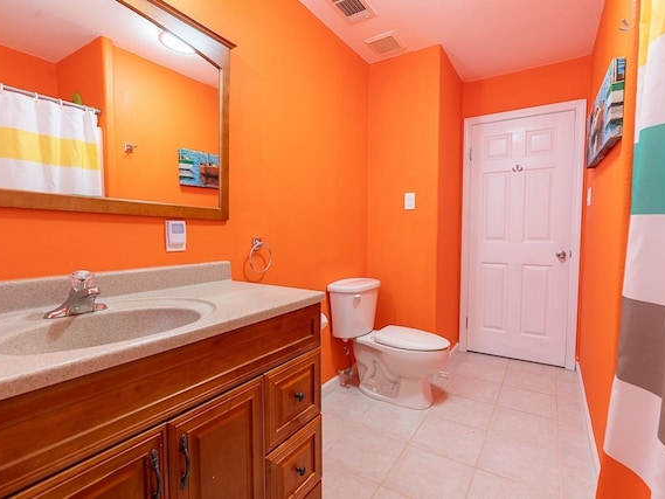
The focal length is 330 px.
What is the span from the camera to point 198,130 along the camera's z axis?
132cm

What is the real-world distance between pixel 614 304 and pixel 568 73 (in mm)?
2070

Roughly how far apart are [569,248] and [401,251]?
1275 millimetres

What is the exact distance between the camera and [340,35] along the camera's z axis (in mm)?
2130

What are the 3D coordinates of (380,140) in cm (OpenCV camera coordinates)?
(36, -82, 245)

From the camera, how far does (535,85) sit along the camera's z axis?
8.17 feet

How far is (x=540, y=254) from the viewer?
2.51 meters

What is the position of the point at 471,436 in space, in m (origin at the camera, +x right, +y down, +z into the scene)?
(0.72, 0.96, 1.66)

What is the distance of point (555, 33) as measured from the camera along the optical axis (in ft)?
6.78

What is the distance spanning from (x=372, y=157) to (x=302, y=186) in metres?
0.85

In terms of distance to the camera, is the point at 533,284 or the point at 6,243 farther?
the point at 533,284

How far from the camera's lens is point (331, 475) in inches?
56.9

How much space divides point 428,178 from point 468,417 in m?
1.51

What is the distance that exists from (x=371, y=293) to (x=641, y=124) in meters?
1.60

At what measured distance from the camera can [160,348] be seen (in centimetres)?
66

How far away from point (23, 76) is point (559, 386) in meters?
3.04

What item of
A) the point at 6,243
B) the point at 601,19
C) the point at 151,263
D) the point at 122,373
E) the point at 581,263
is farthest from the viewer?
the point at 581,263

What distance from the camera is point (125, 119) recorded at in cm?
110

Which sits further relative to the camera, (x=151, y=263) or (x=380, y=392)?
(x=380, y=392)

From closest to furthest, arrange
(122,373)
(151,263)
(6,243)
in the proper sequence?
(122,373) < (6,243) < (151,263)

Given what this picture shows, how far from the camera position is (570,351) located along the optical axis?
243 centimetres

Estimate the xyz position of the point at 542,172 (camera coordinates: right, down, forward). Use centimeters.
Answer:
(163, -60, 248)

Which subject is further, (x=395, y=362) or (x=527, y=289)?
(x=527, y=289)
